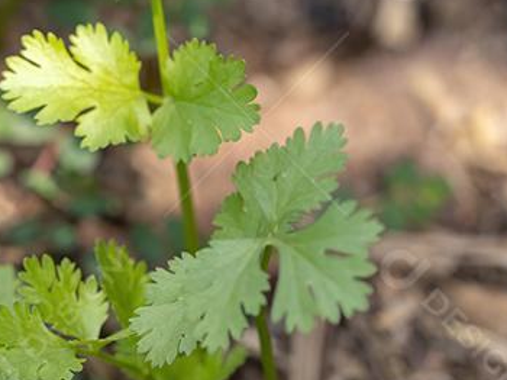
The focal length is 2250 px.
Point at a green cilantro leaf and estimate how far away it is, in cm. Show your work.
Position in the image: (254, 241)
Edge pixels: (145, 357), (342, 163)
Apparent size = √((342 - 145)² + (357 - 163)²) = 276 px
Physical size ≈ 3.4 cm
Distance = focal length · physical size / apparent size = 2250 · 3.4 / 276 = 27.7 cm
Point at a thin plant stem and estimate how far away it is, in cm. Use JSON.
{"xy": [165, 52], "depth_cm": 28.2}
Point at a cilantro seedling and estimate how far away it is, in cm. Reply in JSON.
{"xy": [119, 105], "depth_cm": 28.0}
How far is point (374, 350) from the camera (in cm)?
34.6
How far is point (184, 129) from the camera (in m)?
0.278
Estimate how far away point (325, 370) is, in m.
0.344
